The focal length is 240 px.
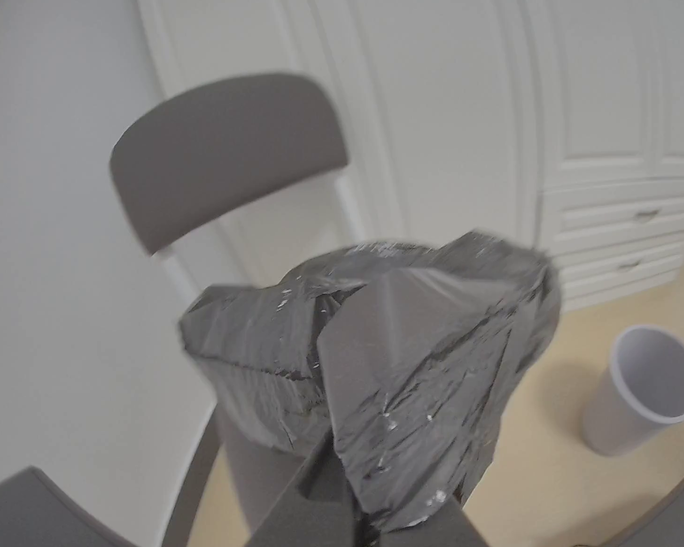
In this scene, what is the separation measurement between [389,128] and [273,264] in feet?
1.49

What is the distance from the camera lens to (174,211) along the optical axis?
313mm

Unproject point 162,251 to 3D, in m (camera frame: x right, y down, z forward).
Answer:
(-0.272, -0.035, 0.325)

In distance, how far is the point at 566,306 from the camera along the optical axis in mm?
595

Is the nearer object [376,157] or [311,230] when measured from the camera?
[376,157]

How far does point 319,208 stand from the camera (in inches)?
22.14

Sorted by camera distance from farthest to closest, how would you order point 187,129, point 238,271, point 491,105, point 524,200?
point 238,271 > point 524,200 > point 491,105 > point 187,129

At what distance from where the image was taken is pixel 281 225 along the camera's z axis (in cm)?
60.7

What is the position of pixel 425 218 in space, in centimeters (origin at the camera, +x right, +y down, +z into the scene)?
(19.0, -12.9, 53.3)

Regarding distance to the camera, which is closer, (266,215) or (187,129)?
(187,129)

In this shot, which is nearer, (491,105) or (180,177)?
(180,177)

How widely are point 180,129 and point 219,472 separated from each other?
892mm

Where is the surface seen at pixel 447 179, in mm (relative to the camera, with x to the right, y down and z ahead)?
(224, -206, 476)

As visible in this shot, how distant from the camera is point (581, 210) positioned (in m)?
0.43

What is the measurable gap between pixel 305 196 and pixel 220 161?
240mm

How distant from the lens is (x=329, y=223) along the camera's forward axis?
0.58 meters

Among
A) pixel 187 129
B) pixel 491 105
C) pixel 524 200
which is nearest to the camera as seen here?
pixel 187 129

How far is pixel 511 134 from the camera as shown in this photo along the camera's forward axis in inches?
15.53

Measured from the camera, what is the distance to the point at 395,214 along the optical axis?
1.779 feet

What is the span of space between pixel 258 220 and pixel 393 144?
1.229 ft

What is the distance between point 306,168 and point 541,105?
0.50 metres

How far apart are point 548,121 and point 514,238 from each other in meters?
0.28

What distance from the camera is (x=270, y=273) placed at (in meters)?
0.69
